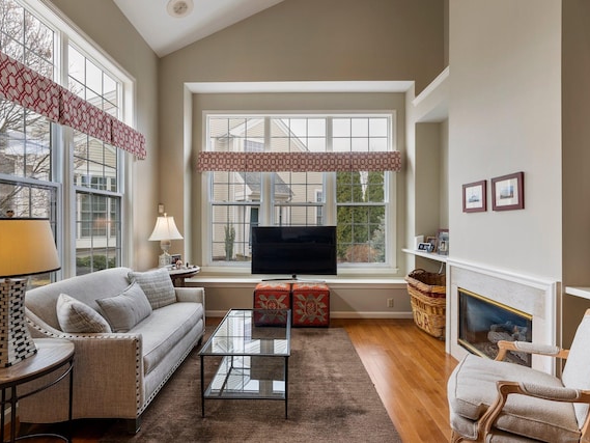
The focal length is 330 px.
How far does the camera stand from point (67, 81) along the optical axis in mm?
2771

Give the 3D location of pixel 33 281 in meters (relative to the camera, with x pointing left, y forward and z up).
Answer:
(2.01, 2.50, -0.46)

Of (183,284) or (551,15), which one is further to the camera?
(183,284)

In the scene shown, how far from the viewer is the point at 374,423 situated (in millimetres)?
2139

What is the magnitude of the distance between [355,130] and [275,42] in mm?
1642

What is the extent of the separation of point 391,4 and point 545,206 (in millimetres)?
3582

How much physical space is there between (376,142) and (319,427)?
155 inches

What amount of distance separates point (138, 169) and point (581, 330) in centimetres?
410

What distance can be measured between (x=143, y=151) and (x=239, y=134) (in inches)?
60.8

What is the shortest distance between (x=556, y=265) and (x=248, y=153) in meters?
3.68

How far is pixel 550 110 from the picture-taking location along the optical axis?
208 centimetres

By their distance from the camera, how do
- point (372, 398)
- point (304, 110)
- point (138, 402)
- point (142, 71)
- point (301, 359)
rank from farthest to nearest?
point (304, 110) → point (142, 71) → point (301, 359) → point (372, 398) → point (138, 402)

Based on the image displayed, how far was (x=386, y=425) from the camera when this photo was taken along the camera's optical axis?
212 centimetres

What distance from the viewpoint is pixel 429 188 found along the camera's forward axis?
4.51 m

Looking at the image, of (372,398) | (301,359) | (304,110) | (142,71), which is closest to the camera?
(372,398)

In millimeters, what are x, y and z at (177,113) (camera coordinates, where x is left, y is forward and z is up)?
(1598, 4500, 1466)

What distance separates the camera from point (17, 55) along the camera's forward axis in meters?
2.33

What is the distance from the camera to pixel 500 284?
2.58 m

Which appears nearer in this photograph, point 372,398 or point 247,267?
point 372,398

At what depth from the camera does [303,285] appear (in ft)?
13.8

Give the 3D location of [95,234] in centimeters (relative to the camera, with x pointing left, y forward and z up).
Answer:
(197, 324, -13)

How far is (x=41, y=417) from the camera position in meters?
1.94

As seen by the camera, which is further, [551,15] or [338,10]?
[338,10]
